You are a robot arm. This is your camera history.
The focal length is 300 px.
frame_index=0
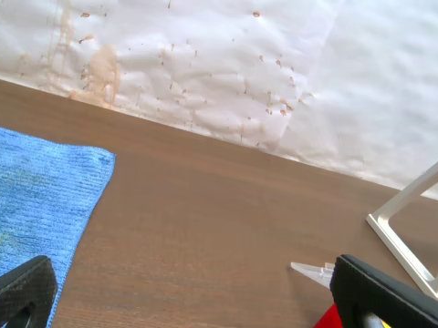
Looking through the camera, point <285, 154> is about 0.69 meters away.
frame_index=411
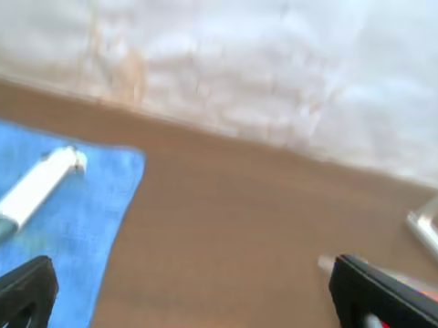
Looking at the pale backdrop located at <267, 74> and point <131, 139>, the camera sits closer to point <131, 139>.
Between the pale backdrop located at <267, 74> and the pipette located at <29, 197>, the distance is 0.47 meters.
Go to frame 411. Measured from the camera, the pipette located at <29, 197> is 0.28 meters away.
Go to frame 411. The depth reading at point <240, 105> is 0.61 meters.
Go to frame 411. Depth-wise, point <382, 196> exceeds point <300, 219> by 0.15 meters.
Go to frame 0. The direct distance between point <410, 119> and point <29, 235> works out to 0.75 meters.
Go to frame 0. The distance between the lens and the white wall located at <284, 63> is 0.59 meters.
